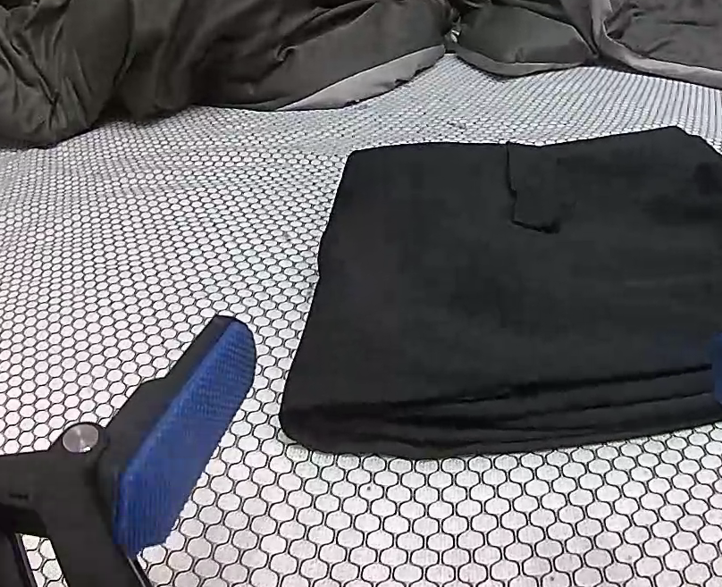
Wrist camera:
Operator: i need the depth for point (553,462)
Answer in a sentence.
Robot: In this image, the depth of point (553,462) is roughly 254 mm.
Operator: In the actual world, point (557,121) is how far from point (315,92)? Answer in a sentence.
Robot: Point (557,121) and point (315,92) sit about 298 mm from each other.
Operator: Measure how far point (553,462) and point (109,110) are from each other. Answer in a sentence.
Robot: Point (109,110) lies at a distance from point (553,462) of about 655 mm.
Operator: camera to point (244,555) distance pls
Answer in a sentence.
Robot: From the lens, point (244,555) is about 234 mm away.
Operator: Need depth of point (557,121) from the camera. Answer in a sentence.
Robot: Judging by eye, point (557,121) is 565 mm from the camera.
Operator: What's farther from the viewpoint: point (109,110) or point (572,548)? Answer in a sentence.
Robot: For point (109,110) versus point (572,548), the deeper object is point (109,110).
